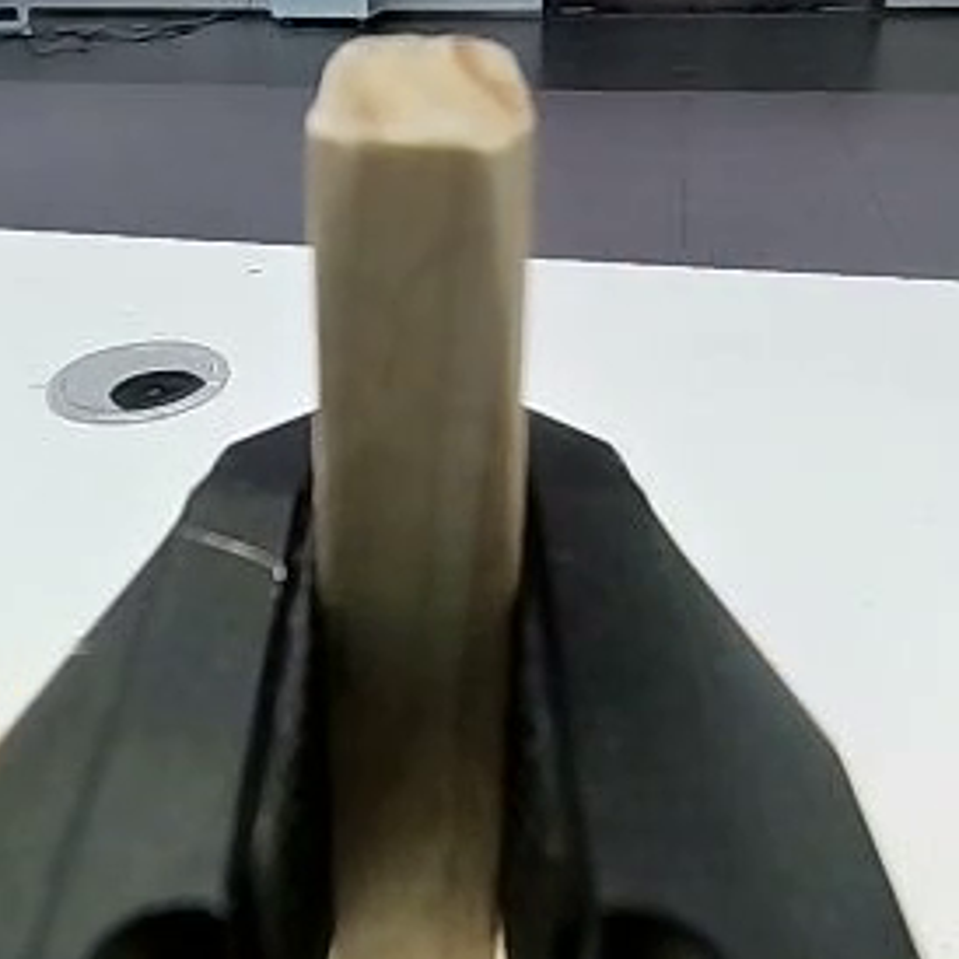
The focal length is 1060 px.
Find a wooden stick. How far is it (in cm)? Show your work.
Position in the image: (414, 372)
Edges: (316, 589), (516, 589)
Span in the image = 516 − 316 = 200 px
Physical span ≈ 1.3 cm
Distance from the camera = focal length × physical span ÷ span in the image = 1060 × 1.3 ÷ 200 = 6.9 cm
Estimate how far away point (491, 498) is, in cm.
6.5
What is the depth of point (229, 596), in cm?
6.6
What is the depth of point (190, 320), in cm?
34.4
